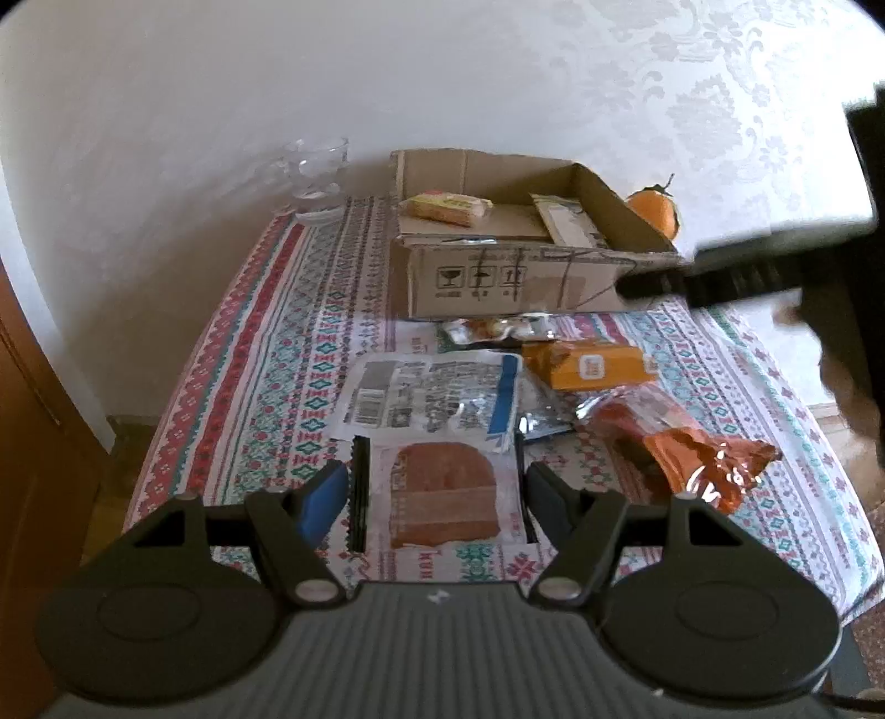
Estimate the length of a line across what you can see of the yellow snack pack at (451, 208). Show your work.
True size ≈ 9.4 cm
Edges: (404, 200), (488, 215)
Size in the image = sqrt((488 - 404)^2 + (215 - 200)^2) = 85 px
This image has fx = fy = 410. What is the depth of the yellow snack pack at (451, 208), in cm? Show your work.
Depth = focal length * true size / size in the image = 410 * 9.4 / 85 = 45.3 cm
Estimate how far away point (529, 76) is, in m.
0.41
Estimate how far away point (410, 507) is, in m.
0.14
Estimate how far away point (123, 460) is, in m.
0.77
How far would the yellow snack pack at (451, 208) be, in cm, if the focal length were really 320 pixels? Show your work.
Depth = focal length * true size / size in the image = 320 * 9.4 / 85 = 35.4 cm
